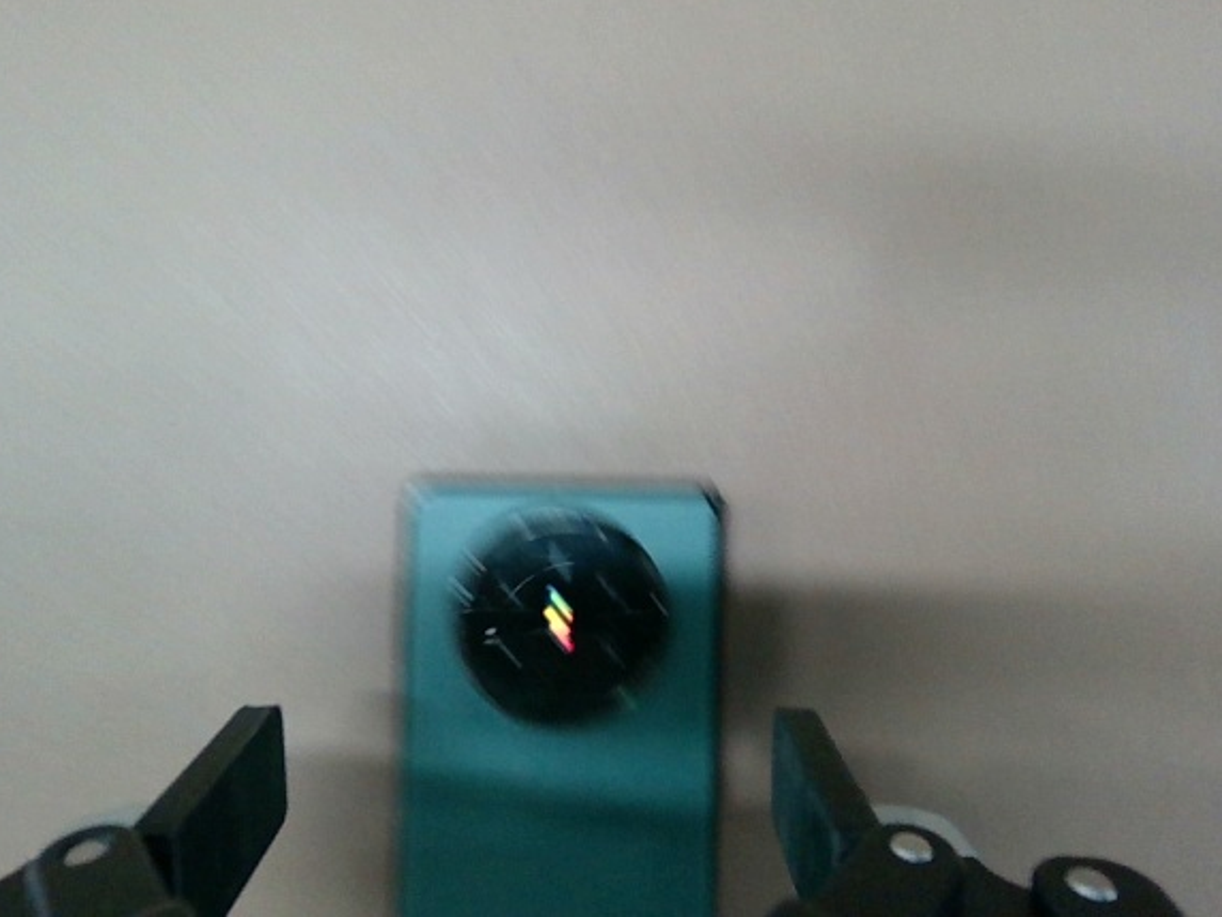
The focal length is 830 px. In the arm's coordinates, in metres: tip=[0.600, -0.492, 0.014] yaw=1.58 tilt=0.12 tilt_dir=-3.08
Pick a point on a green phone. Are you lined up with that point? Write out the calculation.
Green phone: pixel (558, 789)
Spot straight below the gripper: (533, 705)
Offset right in the picture: about 0.005 m
Offset up in the picture: about -0.019 m
Picture right, in the arm's axes = (cos(yaw), sin(yaw)) = (cos(1.58), sin(1.58)) = (-0.009, 1.000)
Picture up, in the arm's axes = (-sin(yaw), cos(yaw)) = (-1.000, -0.009)
Move = offset right * picture right + offset up * picture up = 0.005 * (-0.009, 1.000) + (-0.019) * (-1.000, -0.009) = (0.019, 0.005) m
Goal = tip + move = (0.600, -0.492) + (0.019, 0.005) = (0.619, -0.487) m
Length of the move = sqrt(0.019^2 + 0.005^2) = 0.01965 m
Lined up (within 0.02 m)? 0.01965 < 0.02, so yes
